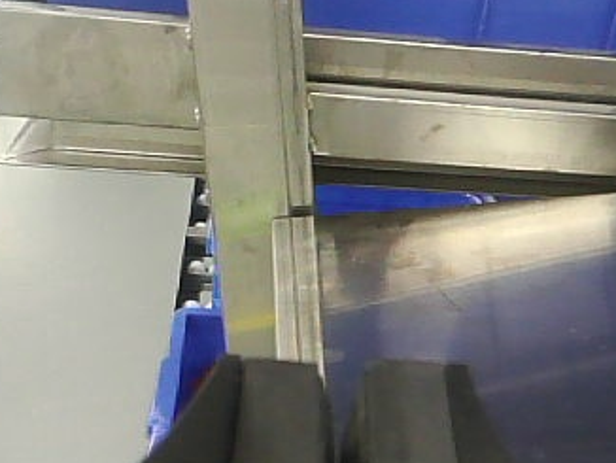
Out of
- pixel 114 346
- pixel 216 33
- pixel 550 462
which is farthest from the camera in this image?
pixel 114 346

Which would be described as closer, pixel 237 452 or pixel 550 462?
pixel 237 452

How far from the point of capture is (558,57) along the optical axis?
57.9cm

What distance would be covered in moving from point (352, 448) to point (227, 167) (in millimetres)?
444

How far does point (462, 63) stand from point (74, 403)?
1.27 metres

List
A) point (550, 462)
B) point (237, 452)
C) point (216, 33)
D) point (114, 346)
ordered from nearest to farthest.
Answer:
point (237, 452)
point (550, 462)
point (216, 33)
point (114, 346)

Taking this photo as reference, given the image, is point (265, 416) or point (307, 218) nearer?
point (265, 416)

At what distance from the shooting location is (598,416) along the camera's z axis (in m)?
0.35

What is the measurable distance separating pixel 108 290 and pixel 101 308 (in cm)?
10.2

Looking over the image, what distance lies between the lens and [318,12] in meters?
0.64

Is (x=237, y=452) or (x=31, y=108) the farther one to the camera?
(x=31, y=108)

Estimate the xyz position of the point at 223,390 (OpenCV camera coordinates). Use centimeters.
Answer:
(-1.0, 1.8, 10.7)

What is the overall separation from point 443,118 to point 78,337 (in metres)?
1.46

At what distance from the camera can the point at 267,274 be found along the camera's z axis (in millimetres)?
561

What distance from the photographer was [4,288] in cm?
210.3

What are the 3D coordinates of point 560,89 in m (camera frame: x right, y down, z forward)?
(0.157, -0.089, 0.585)

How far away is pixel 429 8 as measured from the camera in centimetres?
64.6

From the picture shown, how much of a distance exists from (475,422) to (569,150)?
0.49 meters

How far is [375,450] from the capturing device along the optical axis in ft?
0.31

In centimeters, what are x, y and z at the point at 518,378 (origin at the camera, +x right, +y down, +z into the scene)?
(8.4, 5.9, 37.6)

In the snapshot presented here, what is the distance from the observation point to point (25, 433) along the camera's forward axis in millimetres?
1584

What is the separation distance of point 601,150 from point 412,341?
24.7 centimetres

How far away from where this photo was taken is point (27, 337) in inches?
73.71
